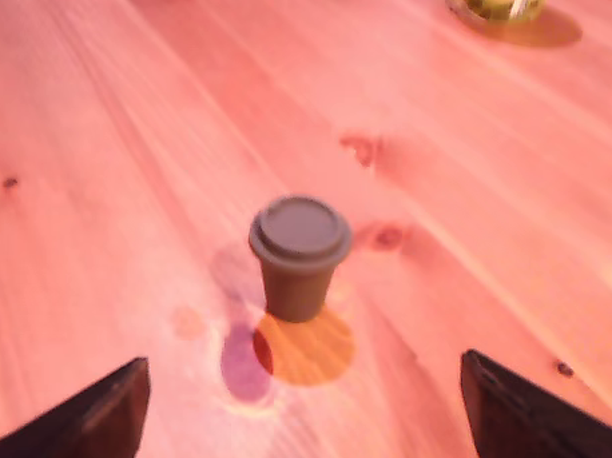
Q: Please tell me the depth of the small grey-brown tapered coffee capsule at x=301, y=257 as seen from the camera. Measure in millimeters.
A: 199 mm
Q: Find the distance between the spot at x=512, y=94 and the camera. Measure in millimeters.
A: 375 mm
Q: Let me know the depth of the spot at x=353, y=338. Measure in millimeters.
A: 228 mm
